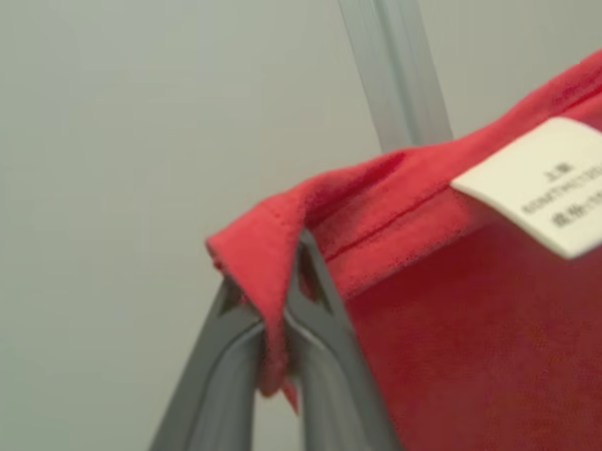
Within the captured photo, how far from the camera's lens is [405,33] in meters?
0.42

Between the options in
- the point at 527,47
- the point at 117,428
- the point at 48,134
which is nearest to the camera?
the point at 48,134

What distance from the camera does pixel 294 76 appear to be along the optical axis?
16.06 inches

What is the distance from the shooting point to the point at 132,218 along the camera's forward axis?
1.280ft

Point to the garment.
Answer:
(569, 390)

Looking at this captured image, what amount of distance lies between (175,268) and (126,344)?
0.08 meters

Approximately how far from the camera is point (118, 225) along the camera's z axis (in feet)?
1.27

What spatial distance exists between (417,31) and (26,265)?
0.38m

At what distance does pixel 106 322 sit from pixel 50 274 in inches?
2.36

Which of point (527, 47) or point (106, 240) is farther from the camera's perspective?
point (527, 47)

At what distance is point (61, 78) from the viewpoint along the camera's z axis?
369 mm

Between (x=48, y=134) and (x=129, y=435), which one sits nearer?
(x=48, y=134)

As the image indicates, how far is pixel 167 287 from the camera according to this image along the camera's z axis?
1.316 ft

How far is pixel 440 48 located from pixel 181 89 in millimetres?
225

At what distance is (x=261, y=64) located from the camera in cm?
40.1

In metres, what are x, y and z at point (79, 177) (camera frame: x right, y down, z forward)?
(-0.179, -0.040, 0.378)

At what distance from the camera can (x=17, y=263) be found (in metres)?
0.37

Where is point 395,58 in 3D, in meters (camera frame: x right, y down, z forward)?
(0.081, -0.144, 0.421)
